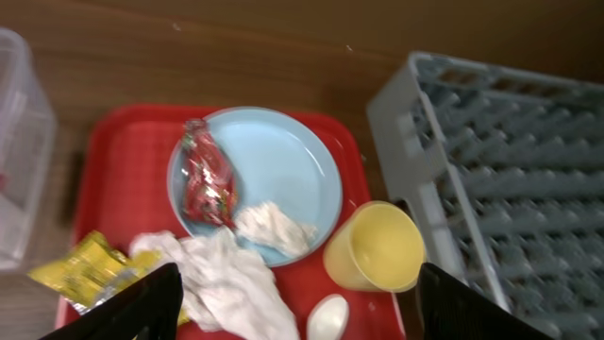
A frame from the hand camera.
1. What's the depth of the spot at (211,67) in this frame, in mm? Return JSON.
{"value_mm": 409}
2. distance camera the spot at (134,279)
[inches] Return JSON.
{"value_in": 8.8}
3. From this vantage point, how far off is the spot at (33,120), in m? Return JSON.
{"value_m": 0.251}
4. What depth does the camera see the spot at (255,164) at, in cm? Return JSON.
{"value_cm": 35.6}
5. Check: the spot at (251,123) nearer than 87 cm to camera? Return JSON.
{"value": true}
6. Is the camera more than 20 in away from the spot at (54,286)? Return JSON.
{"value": false}
